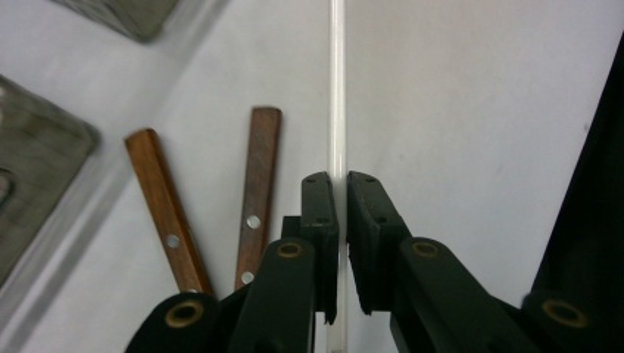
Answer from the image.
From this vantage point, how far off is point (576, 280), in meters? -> Around 0.163 m.
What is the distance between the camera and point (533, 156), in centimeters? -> 17.5 cm from the camera.
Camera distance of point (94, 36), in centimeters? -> The camera is 18.5 cm from point (94, 36).
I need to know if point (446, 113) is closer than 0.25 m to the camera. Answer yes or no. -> Yes.
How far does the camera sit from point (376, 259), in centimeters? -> Roughly 7.4 cm.
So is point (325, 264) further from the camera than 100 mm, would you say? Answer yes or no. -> No.
